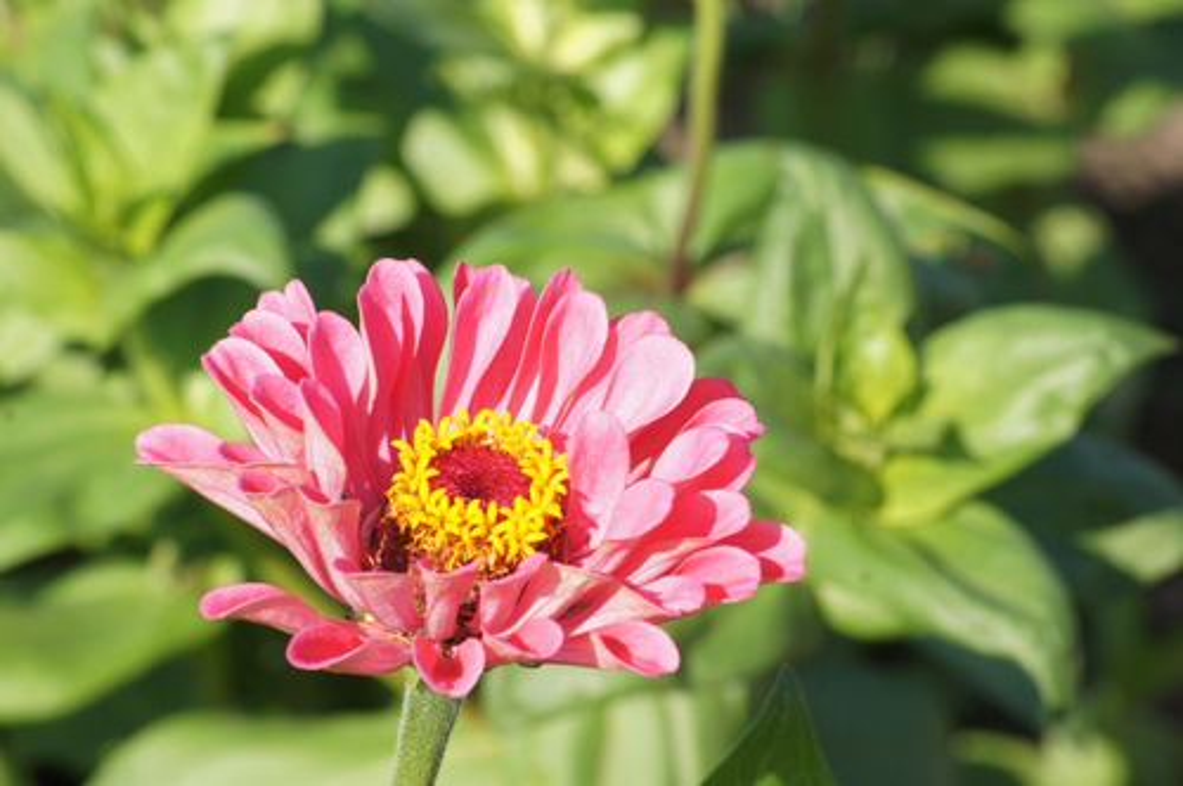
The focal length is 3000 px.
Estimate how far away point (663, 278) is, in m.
0.506
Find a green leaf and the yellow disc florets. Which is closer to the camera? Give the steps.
Green leaf: pixel (1009, 396), depth ~ 45.4 cm
Yellow disc florets: pixel (474, 493), depth ~ 32.9 cm
Depths: 32.9 < 45.4
Answer: yellow disc florets
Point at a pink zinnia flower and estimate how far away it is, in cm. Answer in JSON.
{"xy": [479, 479], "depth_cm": 32.8}
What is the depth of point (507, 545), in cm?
32.7
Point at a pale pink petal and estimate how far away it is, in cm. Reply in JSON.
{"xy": [398, 358], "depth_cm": 32.5}
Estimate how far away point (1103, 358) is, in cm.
44.3
